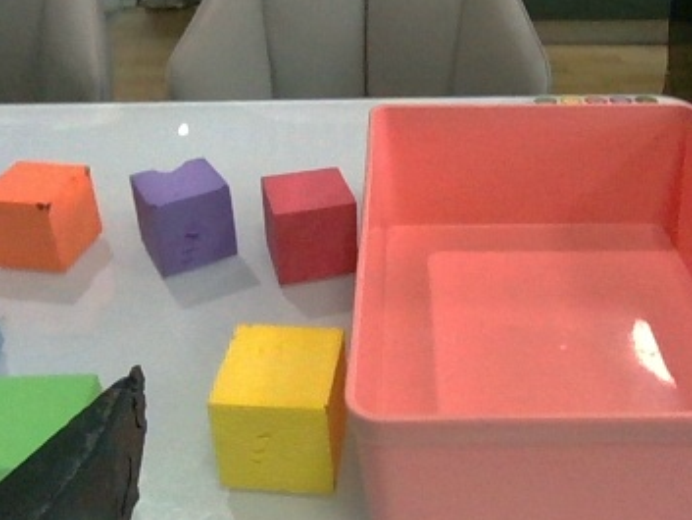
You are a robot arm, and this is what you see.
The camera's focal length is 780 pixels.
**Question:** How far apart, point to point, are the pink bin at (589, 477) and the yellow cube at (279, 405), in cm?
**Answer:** approximately 14.6 centimeters

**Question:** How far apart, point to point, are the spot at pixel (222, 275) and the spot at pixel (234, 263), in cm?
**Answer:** approximately 1.8 centimeters

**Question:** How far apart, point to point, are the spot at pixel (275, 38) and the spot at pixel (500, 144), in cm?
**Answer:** approximately 53.7 centimeters

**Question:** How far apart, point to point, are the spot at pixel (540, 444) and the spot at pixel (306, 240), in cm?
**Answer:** approximately 27.6 centimeters

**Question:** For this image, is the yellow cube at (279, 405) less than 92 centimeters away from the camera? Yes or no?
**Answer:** yes

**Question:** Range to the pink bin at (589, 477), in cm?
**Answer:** approximately 33.1 centimeters

